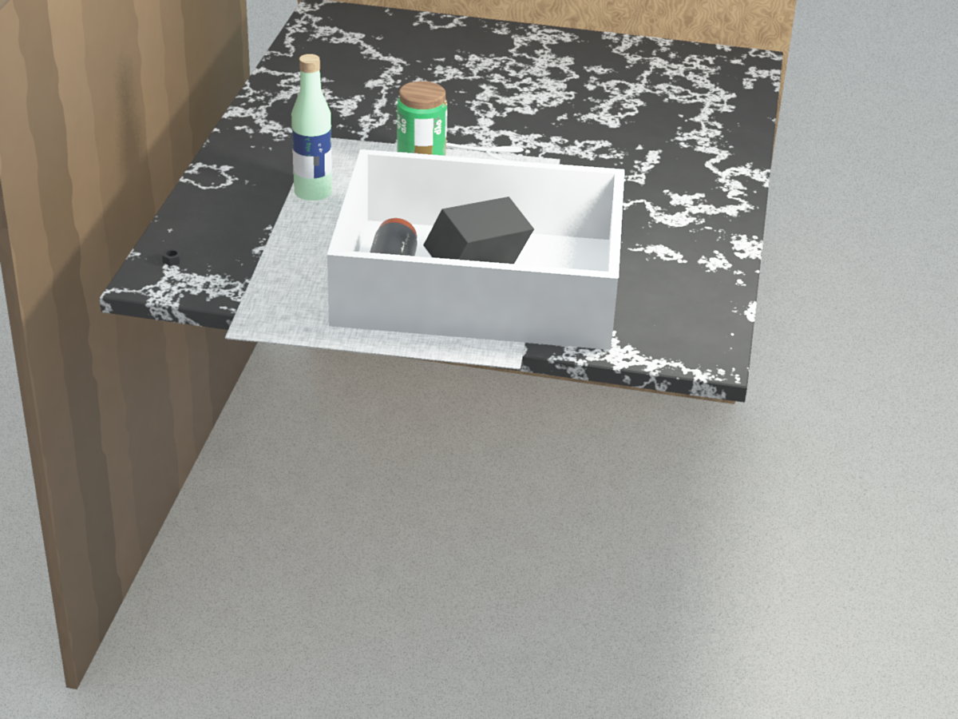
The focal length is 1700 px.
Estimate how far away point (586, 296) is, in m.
2.339
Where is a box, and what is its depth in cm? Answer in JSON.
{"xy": [480, 232], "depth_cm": 244.4}
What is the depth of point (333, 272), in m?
2.355
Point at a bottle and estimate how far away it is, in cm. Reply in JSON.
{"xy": [311, 135], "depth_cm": 262.1}
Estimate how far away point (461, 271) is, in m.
2.334
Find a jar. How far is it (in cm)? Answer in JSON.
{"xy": [421, 119], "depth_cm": 268.2}
